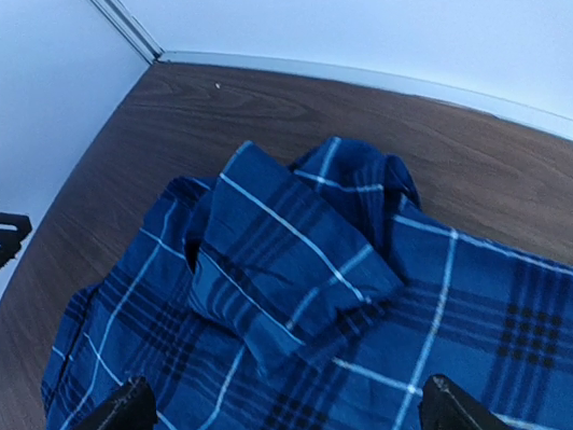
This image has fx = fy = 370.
1. Which one is less deep in the scene, the surface at (x=535, y=55) or the surface at (x=548, y=277)? Answer in JSON.
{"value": "surface at (x=548, y=277)"}
2. Guess how far the collar located at (x=288, y=263) is from the lens. (Unit: cm) Answer in JSON.
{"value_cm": 22.5}
3. How far back from the lens is the surface at (x=570, y=241) (cm)? Answer in JSON.
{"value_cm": 19.6}
